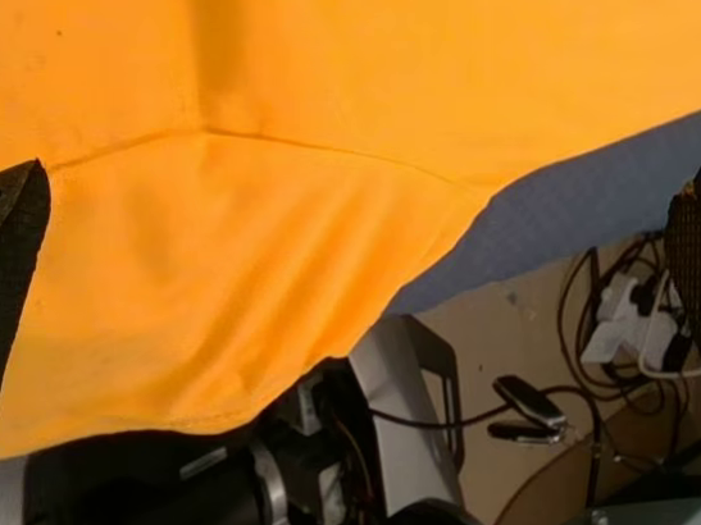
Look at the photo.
Relative to the camera, the spot at pixel <338, 193> sits at a depth of 22.7 centimetres.
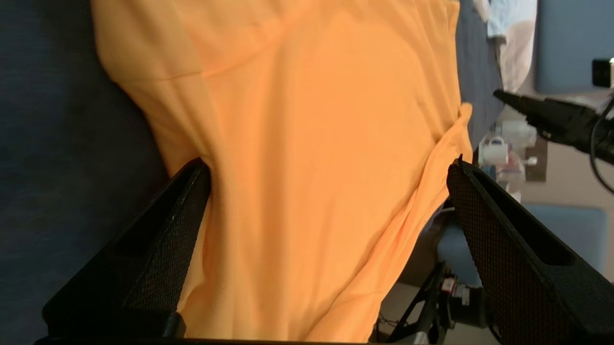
Relative to the camera, the spot at pixel <412, 70> sits at a depth of 37.3 centimetres.
